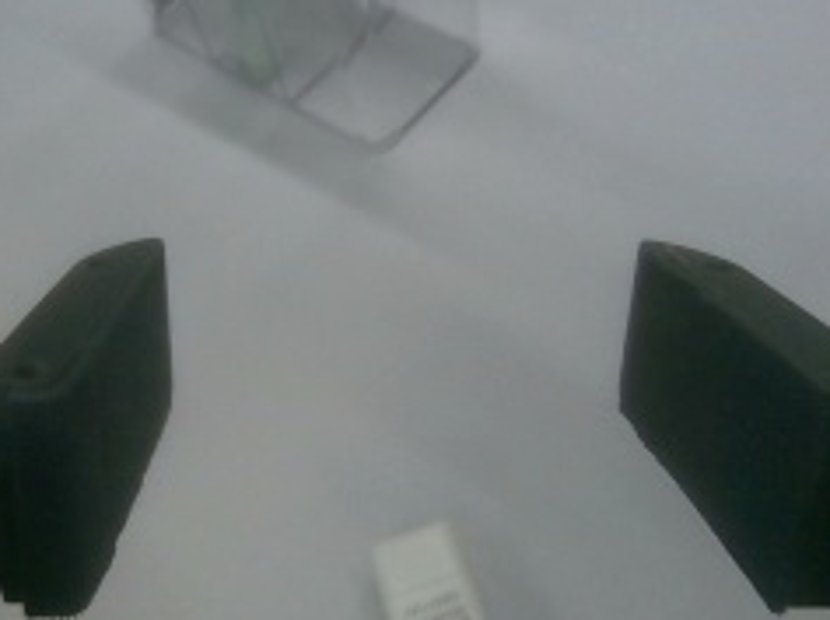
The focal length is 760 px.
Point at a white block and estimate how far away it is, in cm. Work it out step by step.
Pixel: (429, 600)
Opposite edges: (387, 616), (474, 587)
Apparent size = sqrt((474 - 387)^2 + (616 - 587)^2) = 92 px
Real size: about 1.9 cm
Distance = focal length * real size / apparent size = 760 * 1.9 / 92 = 15.7 cm
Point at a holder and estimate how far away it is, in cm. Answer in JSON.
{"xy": [358, 29], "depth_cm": 21.3}
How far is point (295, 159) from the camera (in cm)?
26.1
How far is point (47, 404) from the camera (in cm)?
6.5
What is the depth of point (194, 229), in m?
0.253
